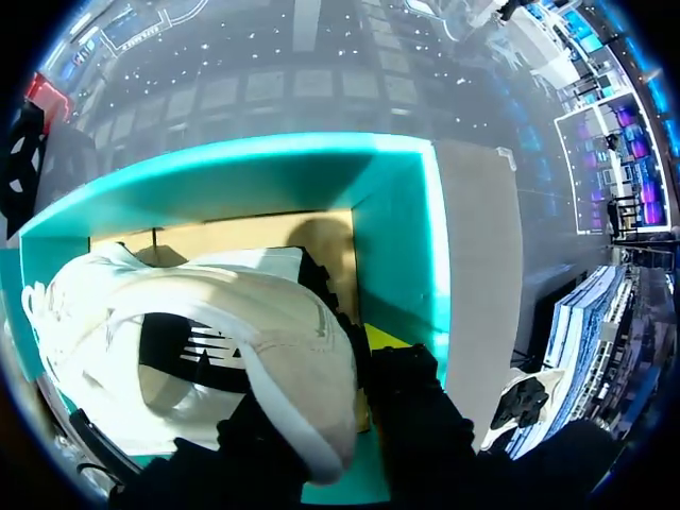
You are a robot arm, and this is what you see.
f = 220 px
The segment joining the surface at (334, 194) and the surface at (481, 193) has a length of 0.220 m.
Subtracting the depth of the surface at (345, 255) from that of the surface at (468, 201) gives 0.037 m.
The surface at (481, 193) sits 0.257 m from the camera.
In the real scene, the surface at (176, 201) and the surface at (345, 255) are separated by 0.153 m, point to point.
The surface at (176, 201) lies at roughly 0.108 m from the camera.
